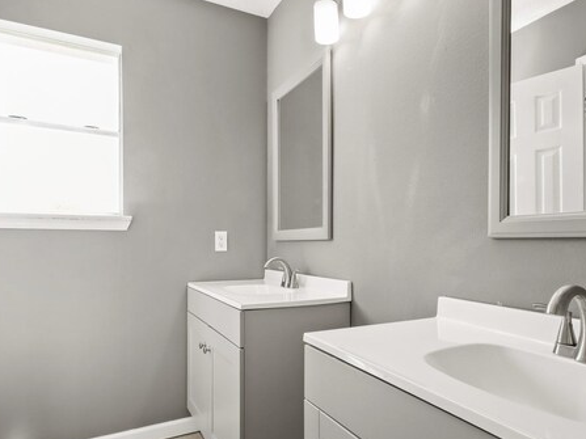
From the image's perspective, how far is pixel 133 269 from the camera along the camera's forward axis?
223 centimetres

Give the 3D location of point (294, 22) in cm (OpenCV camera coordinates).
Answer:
(1, -105, 222)

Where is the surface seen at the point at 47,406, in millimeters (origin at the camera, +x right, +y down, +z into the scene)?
(-1160, 893, 2036)

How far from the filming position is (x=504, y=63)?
3.40ft

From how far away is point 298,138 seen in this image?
217cm

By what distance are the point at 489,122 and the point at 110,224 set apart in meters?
1.82

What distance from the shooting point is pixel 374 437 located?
77cm

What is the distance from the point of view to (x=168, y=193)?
90.7 inches

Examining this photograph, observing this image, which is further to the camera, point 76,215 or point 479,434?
point 76,215

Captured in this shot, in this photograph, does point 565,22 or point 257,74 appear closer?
point 565,22

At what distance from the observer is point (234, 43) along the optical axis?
2494 millimetres

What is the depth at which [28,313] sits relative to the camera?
2.01m

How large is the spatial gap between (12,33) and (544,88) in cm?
231

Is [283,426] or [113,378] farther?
[113,378]

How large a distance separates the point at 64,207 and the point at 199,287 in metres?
0.79

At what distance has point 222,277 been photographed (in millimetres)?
2419

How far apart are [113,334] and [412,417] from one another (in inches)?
74.3

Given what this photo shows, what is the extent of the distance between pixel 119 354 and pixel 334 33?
1880 mm

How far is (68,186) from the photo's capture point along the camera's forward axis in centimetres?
221

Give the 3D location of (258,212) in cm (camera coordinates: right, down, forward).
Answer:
(-20, -4, 252)

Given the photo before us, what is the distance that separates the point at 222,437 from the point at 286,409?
364 millimetres

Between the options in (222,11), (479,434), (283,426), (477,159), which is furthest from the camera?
(222,11)

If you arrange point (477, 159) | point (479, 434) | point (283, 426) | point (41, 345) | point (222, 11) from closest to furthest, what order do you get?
point (479, 434), point (477, 159), point (283, 426), point (41, 345), point (222, 11)
